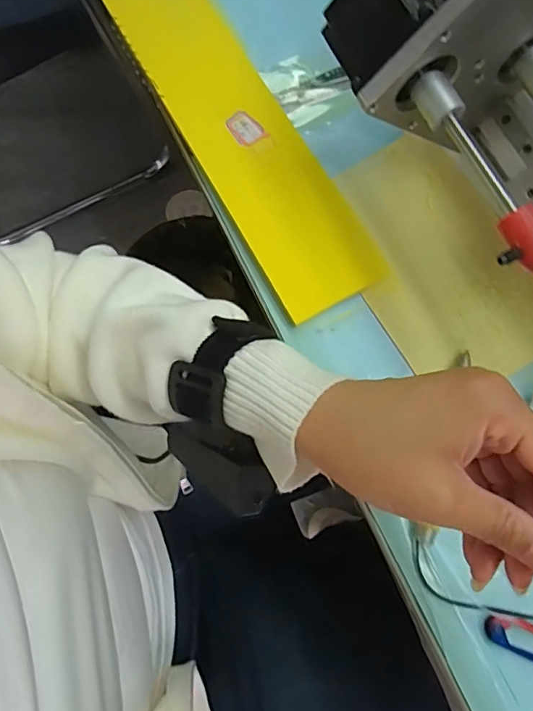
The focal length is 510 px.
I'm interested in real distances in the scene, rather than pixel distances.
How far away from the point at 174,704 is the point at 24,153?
127.1 cm

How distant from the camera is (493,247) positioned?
36.8cm

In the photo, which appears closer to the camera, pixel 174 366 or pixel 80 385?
pixel 174 366

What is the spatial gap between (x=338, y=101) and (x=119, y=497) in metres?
0.36

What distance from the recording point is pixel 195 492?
52.5cm

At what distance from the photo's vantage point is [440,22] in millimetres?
239

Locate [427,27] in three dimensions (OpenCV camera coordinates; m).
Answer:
(0.080, -0.164, 0.243)

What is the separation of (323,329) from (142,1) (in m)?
0.35

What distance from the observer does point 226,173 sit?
1.318 ft

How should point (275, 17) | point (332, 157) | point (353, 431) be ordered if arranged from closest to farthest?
point (353, 431) → point (332, 157) → point (275, 17)

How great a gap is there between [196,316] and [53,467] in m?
0.12

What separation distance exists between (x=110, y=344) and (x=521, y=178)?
27.0cm

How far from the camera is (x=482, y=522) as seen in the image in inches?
8.20

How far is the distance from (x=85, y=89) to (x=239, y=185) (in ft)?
3.14

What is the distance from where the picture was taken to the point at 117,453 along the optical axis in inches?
14.08

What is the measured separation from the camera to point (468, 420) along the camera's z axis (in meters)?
0.21

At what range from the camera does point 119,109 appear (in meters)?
1.19

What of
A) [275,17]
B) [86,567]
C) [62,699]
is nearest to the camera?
[62,699]

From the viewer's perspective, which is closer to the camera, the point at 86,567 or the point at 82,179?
the point at 86,567

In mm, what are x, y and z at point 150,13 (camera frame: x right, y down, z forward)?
(-107, -320, 454)

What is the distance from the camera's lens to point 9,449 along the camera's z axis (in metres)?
0.26

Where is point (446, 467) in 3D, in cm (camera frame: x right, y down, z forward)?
(7.2, 4.3, 20.8)
